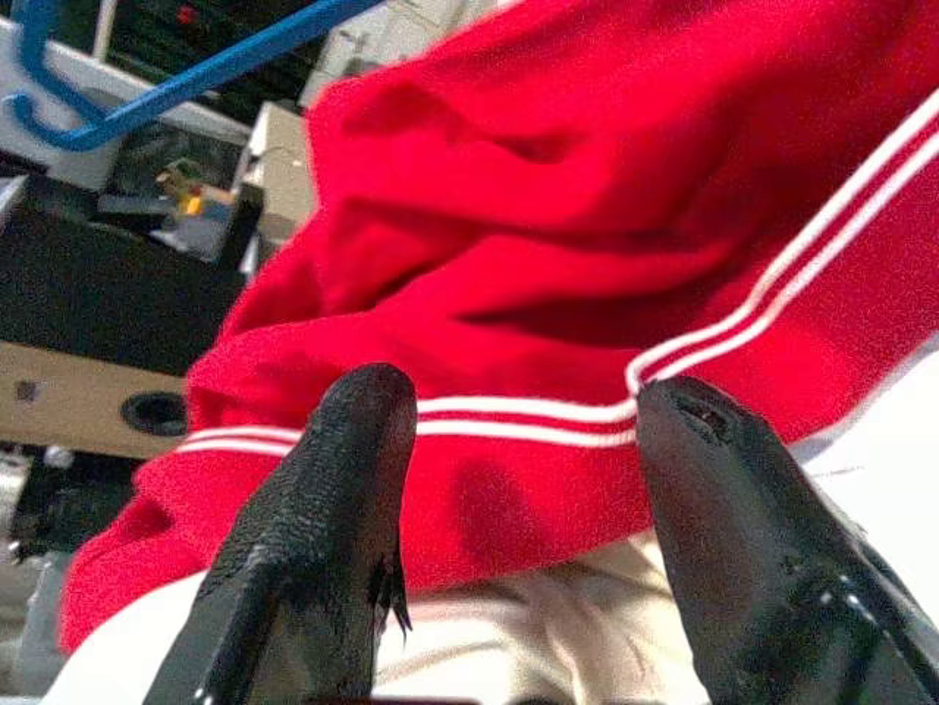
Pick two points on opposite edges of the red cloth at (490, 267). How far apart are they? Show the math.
Real size ≈ 13.7 cm
Opposite edges: (452, 40), (541, 564)
Size in the image = √((541 − 452)² + (564 − 40)²) = 532 px
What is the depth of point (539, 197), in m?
0.143
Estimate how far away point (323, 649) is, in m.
0.062
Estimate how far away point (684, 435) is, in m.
0.082
